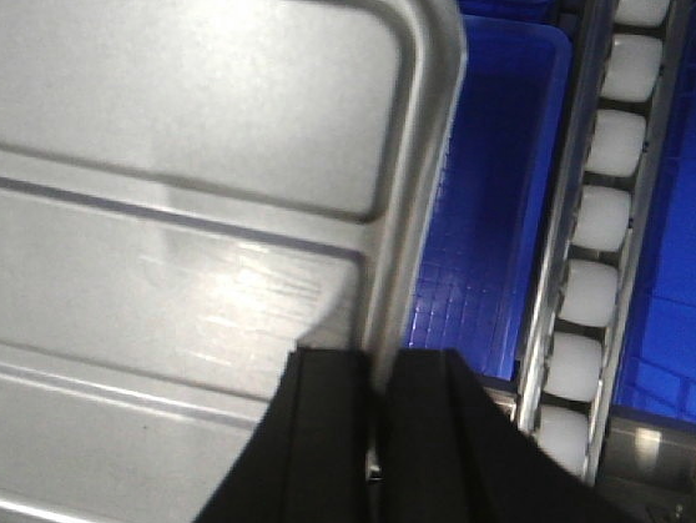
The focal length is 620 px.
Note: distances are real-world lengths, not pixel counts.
The straight-line distance between the spot at pixel x=38, y=497 and the spot at pixel x=354, y=377 is 0.093m.
The spot at pixel x=296, y=261 and the spot at pixel x=332, y=521 sit about 0.060m from each other.
A straight line from the spot at pixel x=333, y=501 to the spot at pixel x=361, y=358 would be 0.039m long.
Comparing the spot at pixel x=361, y=358 with the spot at pixel x=332, y=521, the object at greater depth is the spot at pixel x=361, y=358.
Looking through the camera, the spot at pixel x=354, y=377 is about 0.105m away.
The spot at pixel x=333, y=501 has a depth from the camera of 0.076m.
